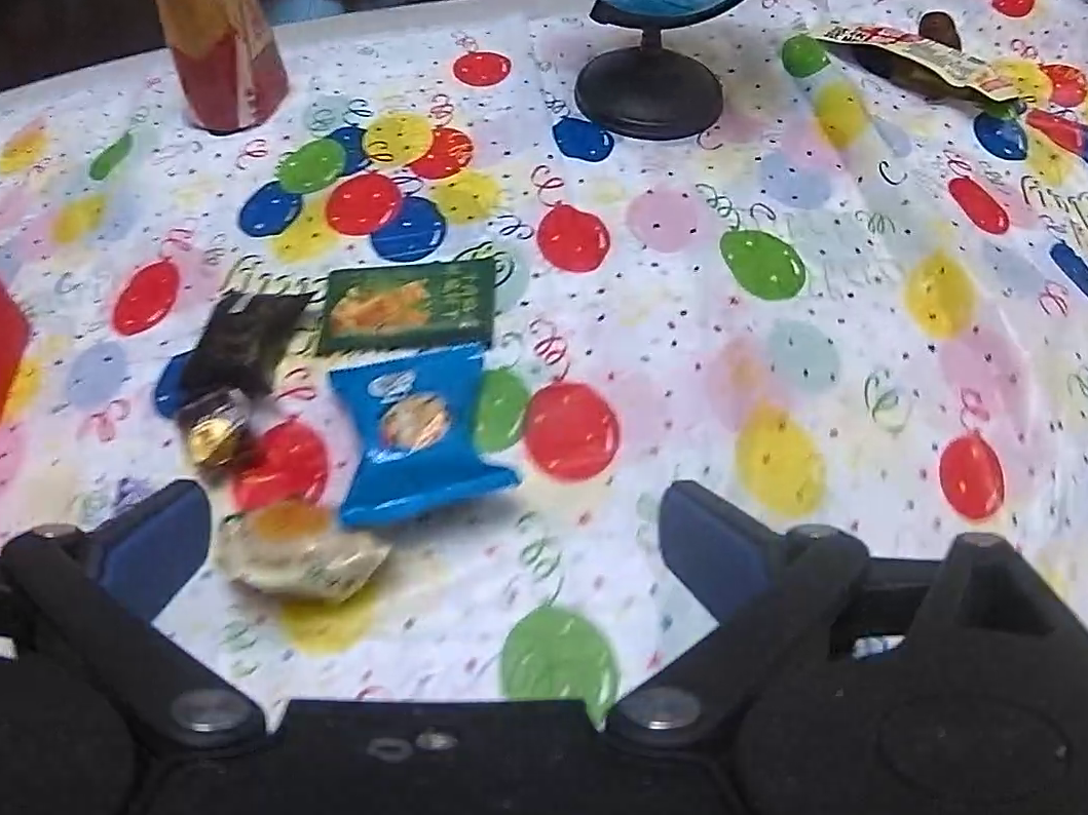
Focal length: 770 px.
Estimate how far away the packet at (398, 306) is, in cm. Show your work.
Physical size ~ 8.4 cm
Endpoints: (323, 310), (493, 301)
Size in the image = sqrt((493 - 323)**2 + (310 - 301)**2) = 170 px
Depth = focal length * physical size / size in the image = 770 * 8.4 / 170 = 38.0 cm
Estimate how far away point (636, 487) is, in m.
0.299
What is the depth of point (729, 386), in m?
0.323
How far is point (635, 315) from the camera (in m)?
0.358
